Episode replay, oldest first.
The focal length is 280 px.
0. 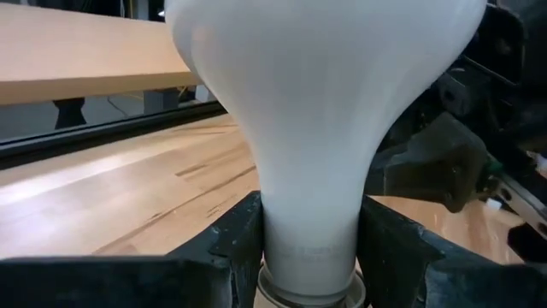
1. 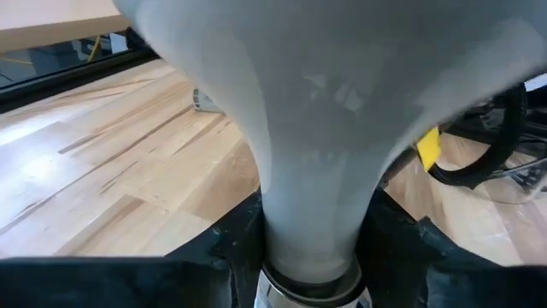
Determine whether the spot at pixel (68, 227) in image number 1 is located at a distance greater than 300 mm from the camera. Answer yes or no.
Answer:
no
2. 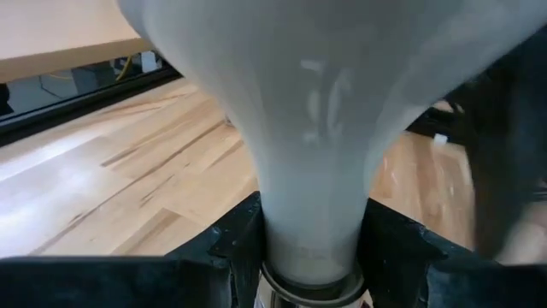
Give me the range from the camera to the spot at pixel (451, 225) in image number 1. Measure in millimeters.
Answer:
212
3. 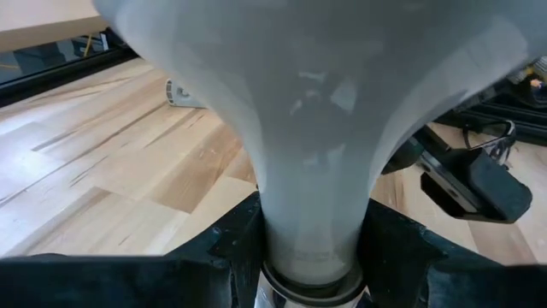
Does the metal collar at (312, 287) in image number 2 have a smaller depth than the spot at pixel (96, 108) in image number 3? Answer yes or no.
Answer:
yes
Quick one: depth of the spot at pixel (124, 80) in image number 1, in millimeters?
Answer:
332
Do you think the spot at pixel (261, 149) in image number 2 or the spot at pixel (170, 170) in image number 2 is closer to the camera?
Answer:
spot at pixel (261, 149) in image number 2
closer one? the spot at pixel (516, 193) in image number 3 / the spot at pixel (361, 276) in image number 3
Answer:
spot at pixel (361, 276) in image number 3
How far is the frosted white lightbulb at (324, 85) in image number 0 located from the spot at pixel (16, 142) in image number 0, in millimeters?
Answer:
296
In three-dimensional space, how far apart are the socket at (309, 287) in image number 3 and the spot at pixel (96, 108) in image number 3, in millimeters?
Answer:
313
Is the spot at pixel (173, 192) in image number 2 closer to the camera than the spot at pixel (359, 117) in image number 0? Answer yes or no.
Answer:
no
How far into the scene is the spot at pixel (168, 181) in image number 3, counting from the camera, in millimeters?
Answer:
219
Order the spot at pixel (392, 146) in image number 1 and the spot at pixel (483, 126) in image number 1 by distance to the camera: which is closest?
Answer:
spot at pixel (392, 146) in image number 1
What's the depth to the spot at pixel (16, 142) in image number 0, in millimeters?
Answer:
239
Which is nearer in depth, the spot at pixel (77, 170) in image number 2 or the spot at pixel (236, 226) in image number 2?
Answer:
spot at pixel (236, 226) in image number 2
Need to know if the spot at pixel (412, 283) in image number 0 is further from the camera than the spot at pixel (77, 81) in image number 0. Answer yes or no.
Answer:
no
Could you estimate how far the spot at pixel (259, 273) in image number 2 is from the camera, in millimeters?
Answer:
93
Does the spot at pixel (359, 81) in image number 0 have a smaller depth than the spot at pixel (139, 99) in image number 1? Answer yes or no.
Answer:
yes
